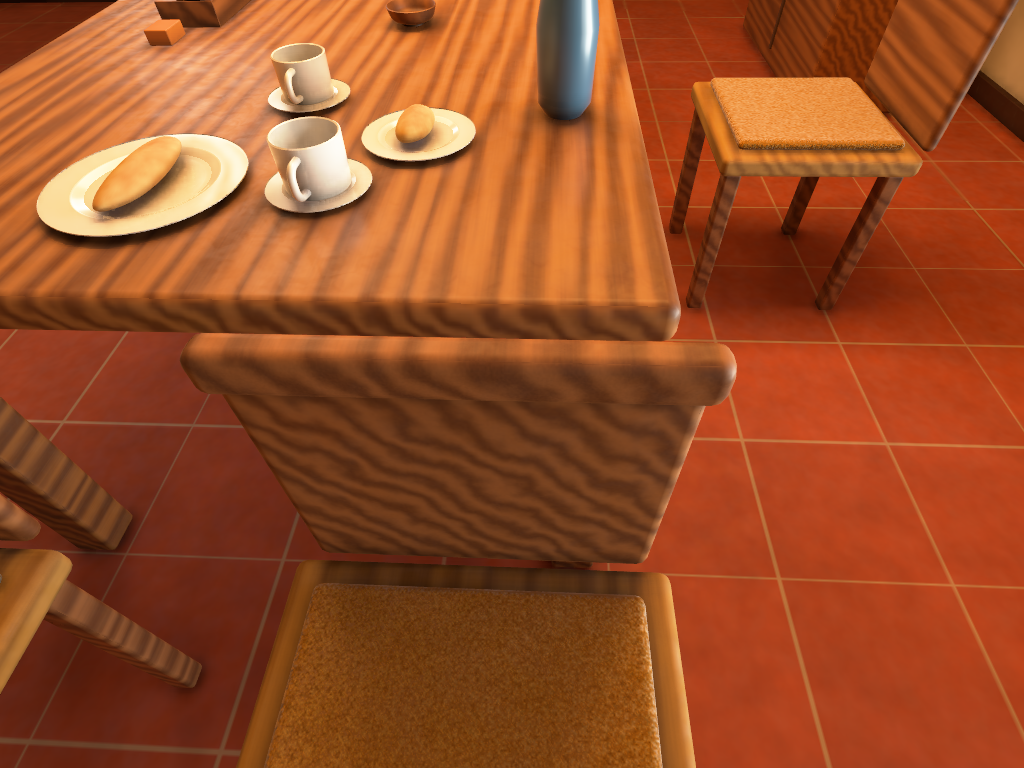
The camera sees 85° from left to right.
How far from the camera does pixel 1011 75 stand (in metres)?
2.51

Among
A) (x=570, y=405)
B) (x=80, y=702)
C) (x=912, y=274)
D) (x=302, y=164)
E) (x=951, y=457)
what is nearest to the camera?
(x=570, y=405)

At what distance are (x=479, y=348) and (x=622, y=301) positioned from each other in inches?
10.15

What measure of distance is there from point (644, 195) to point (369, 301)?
0.41 m

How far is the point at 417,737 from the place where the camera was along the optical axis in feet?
1.87

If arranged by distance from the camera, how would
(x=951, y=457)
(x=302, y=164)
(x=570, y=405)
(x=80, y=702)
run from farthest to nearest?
(x=951, y=457), (x=80, y=702), (x=302, y=164), (x=570, y=405)

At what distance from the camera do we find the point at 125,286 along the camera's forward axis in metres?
0.67

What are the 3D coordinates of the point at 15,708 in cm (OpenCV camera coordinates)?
(-94.2, 61.6, 106.6)

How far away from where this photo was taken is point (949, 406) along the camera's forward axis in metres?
1.49

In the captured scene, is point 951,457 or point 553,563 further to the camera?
point 951,457

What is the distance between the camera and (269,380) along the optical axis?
44.5 cm

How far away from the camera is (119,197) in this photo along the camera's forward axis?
74.1 cm

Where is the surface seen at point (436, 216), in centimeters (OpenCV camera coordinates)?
(-10.1, -22.4, 75.1)

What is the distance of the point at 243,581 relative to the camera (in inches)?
47.96

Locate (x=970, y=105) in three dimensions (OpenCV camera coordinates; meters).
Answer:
(2.162, -1.313, 2.648)

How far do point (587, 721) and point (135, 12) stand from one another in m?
1.76

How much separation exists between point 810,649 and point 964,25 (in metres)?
1.38

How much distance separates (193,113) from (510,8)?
0.76 metres

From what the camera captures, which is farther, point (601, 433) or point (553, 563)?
point (553, 563)

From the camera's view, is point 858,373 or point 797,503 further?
point 858,373

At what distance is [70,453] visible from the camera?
144.8 cm

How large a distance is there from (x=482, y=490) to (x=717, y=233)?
49.39 inches

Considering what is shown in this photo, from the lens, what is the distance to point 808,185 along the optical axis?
185.5cm
